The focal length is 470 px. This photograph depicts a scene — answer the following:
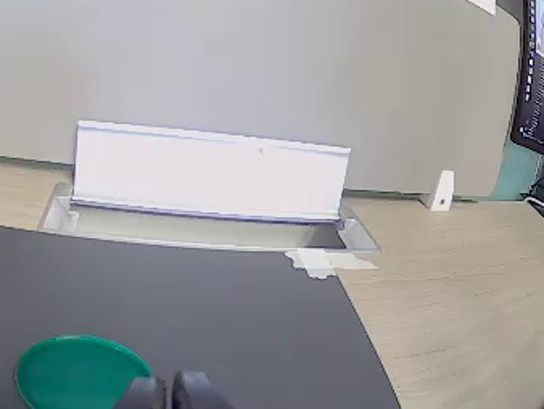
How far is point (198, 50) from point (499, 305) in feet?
1.483

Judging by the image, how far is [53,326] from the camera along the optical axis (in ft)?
0.907

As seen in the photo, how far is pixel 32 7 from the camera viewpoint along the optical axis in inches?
15.08

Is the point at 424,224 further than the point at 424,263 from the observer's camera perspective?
Yes

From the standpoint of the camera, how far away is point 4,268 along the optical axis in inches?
12.33

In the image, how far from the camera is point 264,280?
39.0cm

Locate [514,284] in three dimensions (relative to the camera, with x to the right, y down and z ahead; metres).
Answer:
(0.328, 0.118, 0.439)

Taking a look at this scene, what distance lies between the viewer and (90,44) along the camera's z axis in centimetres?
41.9

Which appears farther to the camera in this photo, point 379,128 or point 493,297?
point 379,128

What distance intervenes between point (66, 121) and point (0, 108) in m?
0.082

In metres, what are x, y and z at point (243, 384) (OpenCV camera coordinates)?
(-0.012, 0.121, 0.274)

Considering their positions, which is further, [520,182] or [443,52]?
[520,182]

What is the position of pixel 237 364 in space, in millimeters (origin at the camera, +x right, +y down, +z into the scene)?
(-18, 112, 291)

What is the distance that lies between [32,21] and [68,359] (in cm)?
34.7

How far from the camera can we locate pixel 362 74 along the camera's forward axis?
503mm

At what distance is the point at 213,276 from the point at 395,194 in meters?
0.324

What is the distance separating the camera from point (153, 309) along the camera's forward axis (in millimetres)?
325

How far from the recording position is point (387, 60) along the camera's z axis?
501 mm

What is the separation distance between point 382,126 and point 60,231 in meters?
0.387

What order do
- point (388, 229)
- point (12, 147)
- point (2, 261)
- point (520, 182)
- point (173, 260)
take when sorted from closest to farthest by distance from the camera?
1. point (2, 261)
2. point (173, 260)
3. point (12, 147)
4. point (388, 229)
5. point (520, 182)

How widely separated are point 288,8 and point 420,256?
311 millimetres

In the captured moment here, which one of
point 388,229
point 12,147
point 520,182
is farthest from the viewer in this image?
point 520,182

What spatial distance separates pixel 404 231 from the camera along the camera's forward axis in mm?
531
